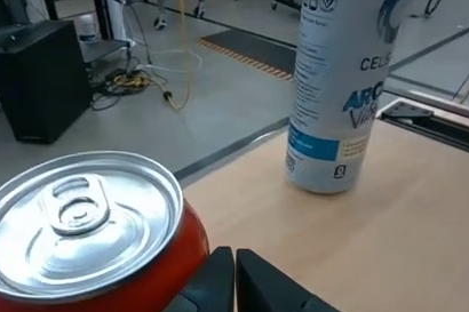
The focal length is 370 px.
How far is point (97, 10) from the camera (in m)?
3.095
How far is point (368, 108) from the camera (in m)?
0.233
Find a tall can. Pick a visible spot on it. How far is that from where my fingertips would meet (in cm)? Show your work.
Where the fingertips would meet: pixel (234, 263), depth: about 11.0 cm
Tall can: pixel (350, 18), depth: about 19.7 cm
Ahead = object depth - fingertip depth = 19.7 - 11.0 = 8.7 cm
Right of the fingertips: about 7.1 cm
Down from the fingertips: about -11.6 cm
Straight-line distance = sqrt(ahead^2 + right^2 + down^2) = sqrt(8.7^2 + 7.1^2 + (-11.6)^2) = 16.1 cm
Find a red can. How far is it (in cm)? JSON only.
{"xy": [88, 248], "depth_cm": 9.5}
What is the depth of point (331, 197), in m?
0.277
